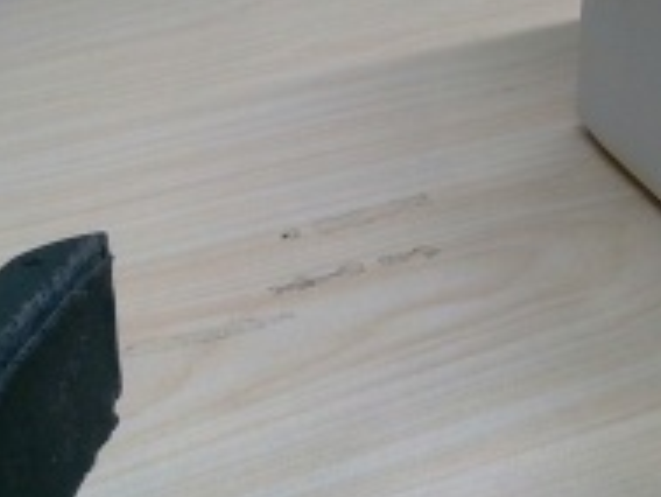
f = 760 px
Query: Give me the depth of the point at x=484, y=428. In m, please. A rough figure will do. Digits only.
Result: 0.19
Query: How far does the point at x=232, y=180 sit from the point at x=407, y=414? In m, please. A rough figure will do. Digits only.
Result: 0.12
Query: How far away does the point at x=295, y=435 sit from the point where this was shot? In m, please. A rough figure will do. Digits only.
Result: 0.19
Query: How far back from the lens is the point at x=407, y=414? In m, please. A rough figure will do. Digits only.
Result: 0.19
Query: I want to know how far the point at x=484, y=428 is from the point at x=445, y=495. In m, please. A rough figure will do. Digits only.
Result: 0.02
